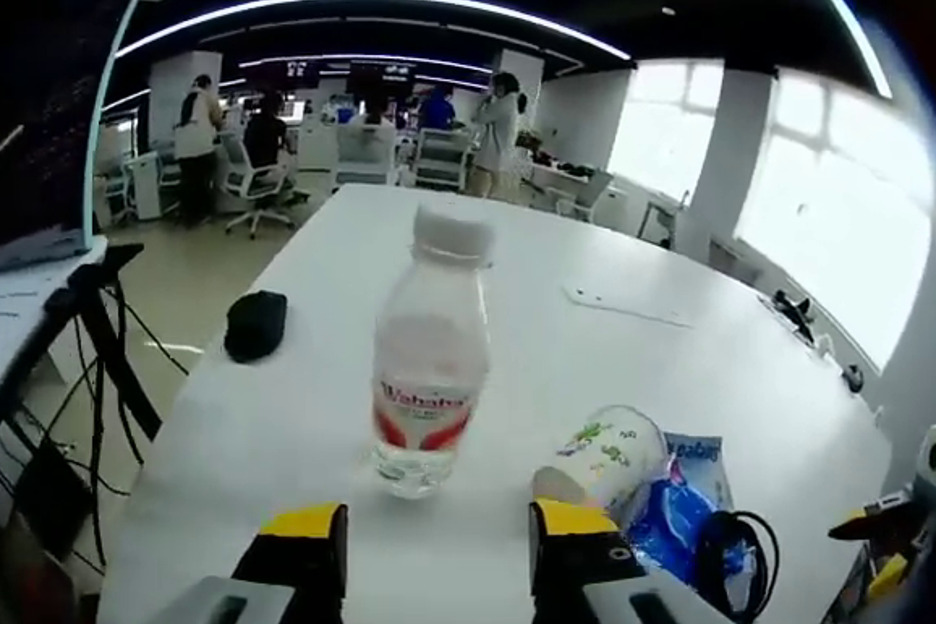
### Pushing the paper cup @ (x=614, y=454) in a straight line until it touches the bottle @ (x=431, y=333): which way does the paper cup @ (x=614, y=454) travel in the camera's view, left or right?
Left

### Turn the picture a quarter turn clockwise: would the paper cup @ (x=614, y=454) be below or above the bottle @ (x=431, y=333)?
Below

